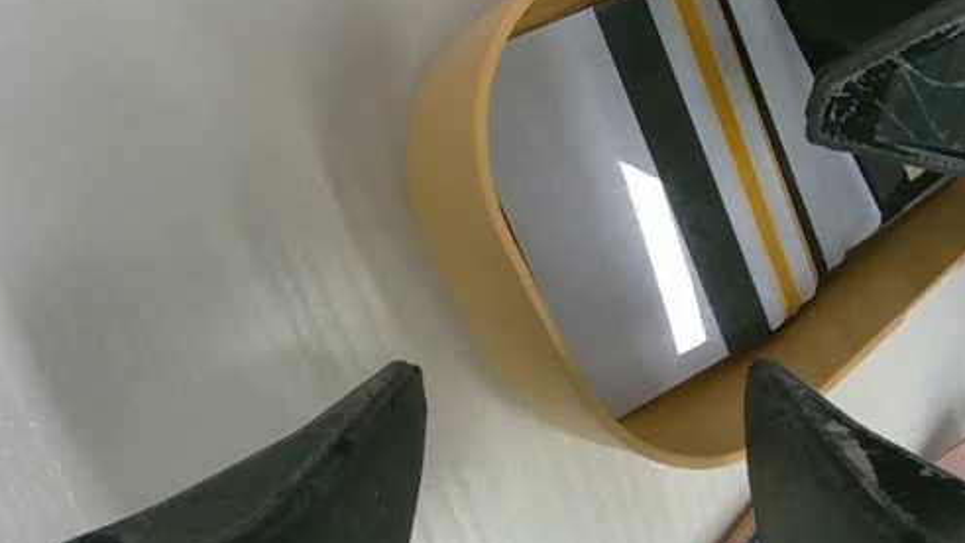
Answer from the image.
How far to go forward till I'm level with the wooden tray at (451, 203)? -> 1.1in
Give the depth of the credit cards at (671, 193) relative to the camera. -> 7.6in
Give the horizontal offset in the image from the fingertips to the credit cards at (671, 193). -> Right by 0.8in
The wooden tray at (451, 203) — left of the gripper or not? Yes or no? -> Yes
